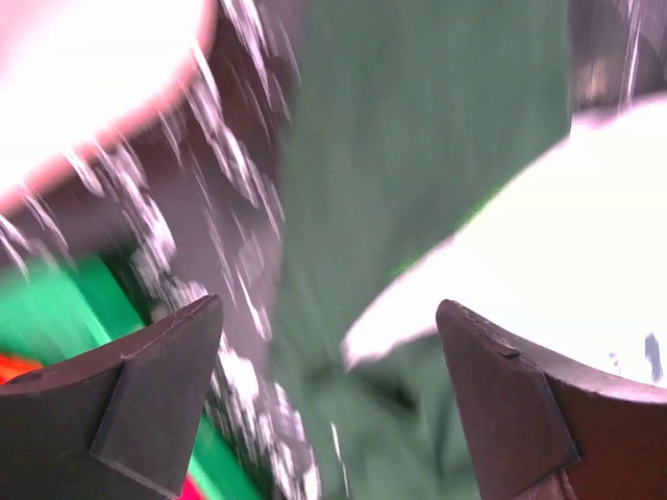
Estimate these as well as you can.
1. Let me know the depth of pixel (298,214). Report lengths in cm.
33.1 centimeters
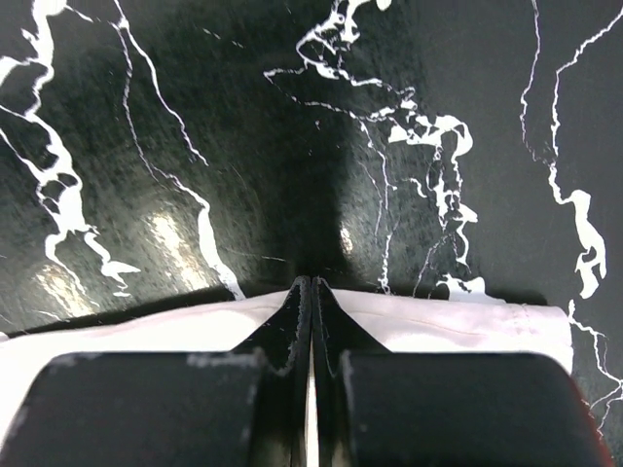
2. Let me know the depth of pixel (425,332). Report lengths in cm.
15.5 centimeters
